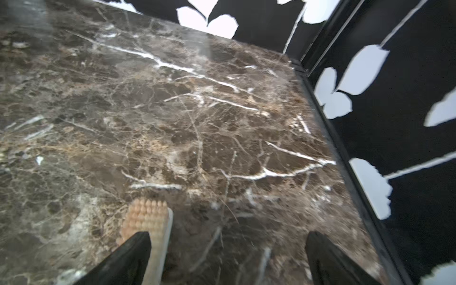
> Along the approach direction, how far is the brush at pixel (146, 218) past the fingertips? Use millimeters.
approx. 24mm
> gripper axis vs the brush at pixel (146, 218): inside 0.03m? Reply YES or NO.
NO
